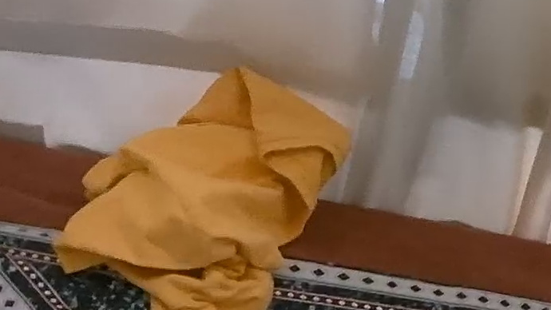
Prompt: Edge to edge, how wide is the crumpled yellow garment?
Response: ~7.1 inches.

